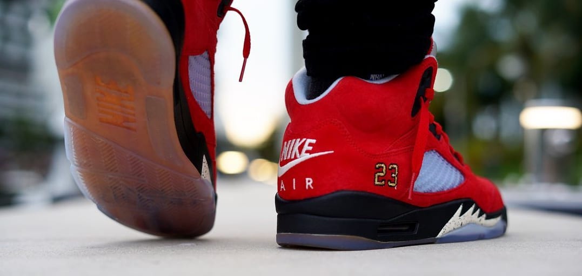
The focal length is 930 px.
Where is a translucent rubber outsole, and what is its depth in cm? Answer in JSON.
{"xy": [376, 244], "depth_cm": 79.4}
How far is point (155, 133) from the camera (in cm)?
79.5
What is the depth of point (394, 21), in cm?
81.4
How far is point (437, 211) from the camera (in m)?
0.846
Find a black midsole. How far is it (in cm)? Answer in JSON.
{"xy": [368, 217], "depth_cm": 78.8}
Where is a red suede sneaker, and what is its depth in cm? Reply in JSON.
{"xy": [376, 169], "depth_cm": 79.7}
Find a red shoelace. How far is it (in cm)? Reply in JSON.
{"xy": [424, 138], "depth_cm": 82.9}
